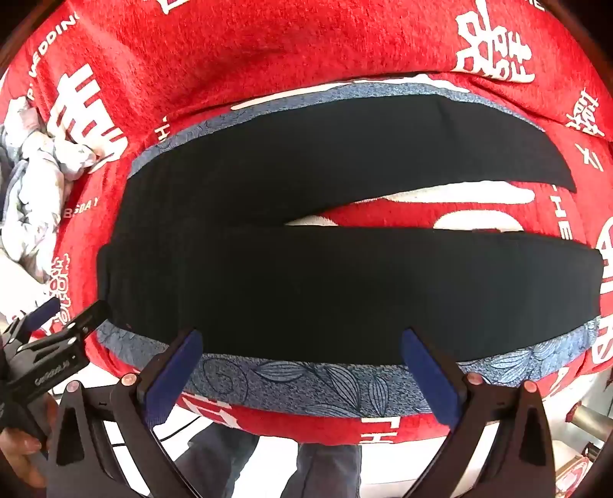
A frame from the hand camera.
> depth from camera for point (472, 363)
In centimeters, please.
about 16.9 cm
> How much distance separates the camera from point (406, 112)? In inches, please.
about 9.7 in
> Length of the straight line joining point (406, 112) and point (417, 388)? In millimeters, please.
about 329 mm
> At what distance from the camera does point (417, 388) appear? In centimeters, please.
about 18.3 cm
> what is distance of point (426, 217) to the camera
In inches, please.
about 8.6 in
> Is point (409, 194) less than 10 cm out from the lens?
no
